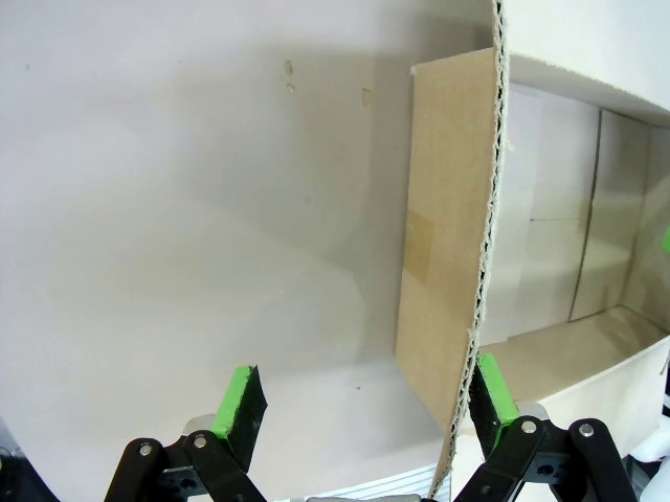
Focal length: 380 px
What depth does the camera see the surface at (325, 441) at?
14 in
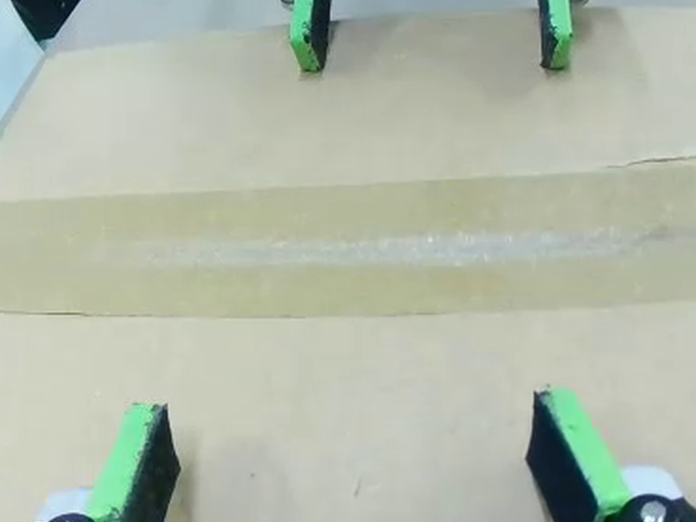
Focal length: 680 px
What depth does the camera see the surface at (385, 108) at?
9 in
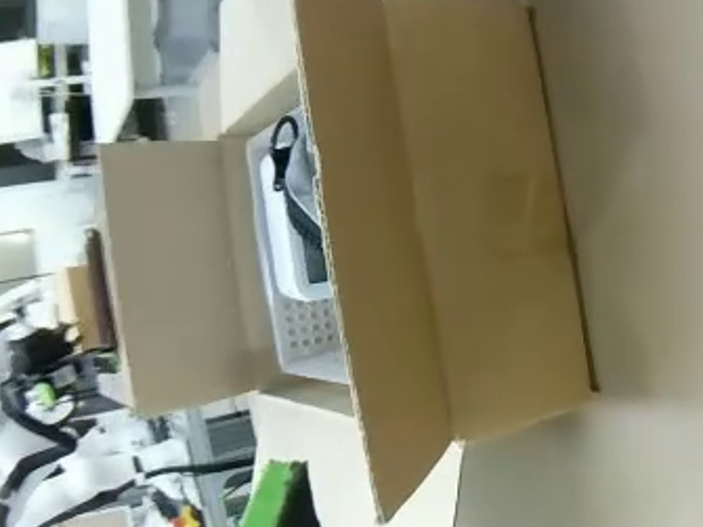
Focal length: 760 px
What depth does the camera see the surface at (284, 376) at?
28 in
